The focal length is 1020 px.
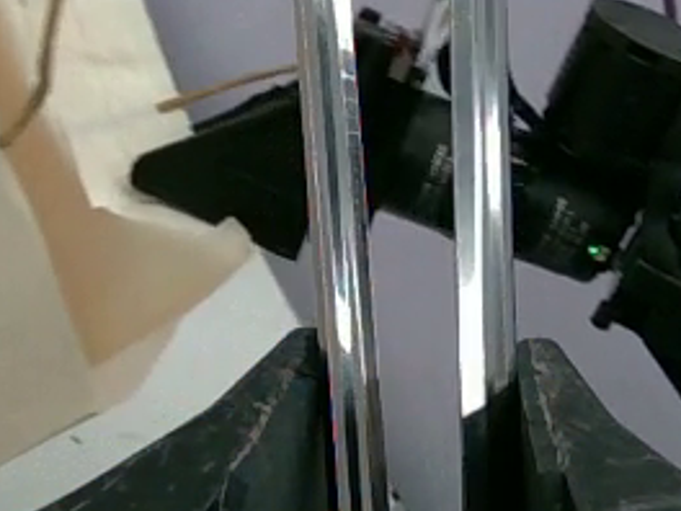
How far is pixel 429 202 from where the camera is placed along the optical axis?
422 millimetres

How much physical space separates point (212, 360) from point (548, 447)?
73.4 cm

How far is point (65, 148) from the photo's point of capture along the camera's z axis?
43.4cm

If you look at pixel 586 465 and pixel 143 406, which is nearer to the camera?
pixel 586 465

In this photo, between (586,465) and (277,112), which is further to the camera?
(277,112)

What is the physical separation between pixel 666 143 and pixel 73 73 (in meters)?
0.25

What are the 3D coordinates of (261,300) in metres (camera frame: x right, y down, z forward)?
(-0.066, 0.039, 0.901)

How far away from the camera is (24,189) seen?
33.1 cm

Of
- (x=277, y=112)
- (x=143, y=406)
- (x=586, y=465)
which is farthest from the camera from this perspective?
(x=143, y=406)

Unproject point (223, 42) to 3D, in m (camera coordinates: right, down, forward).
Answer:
(-0.108, -0.201, 0.975)

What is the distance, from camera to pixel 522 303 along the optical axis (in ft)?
2.83

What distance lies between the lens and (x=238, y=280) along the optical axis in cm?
89.2

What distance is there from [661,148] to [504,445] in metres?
0.33

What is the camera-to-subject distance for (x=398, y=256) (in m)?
0.91

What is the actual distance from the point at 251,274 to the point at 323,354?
781 millimetres

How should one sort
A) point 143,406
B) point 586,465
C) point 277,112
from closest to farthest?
1. point 586,465
2. point 277,112
3. point 143,406

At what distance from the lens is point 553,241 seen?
1.392 feet

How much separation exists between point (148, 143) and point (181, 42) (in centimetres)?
57.5

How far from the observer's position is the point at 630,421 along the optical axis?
2.693 feet

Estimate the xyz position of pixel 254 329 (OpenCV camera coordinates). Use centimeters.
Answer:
(-7.1, 6.2, 87.4)

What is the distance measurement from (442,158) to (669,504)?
13.41 inches

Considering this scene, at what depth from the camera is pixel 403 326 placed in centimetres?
91.8
